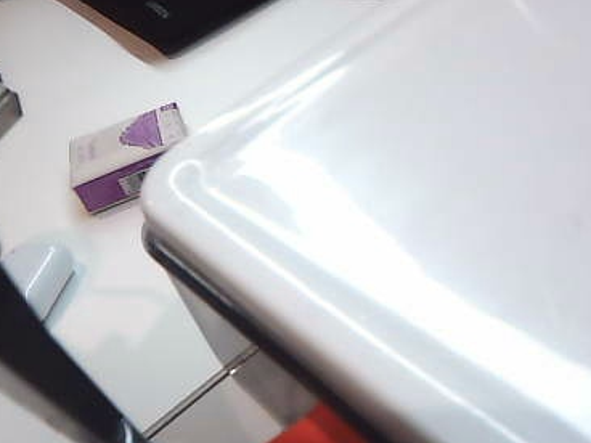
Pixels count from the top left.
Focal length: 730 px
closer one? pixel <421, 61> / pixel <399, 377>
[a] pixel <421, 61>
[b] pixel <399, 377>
b
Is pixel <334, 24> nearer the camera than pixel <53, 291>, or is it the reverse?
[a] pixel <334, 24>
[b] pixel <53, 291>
b
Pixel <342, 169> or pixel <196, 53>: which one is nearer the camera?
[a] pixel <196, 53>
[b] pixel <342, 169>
b
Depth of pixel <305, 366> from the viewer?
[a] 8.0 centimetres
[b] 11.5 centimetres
b
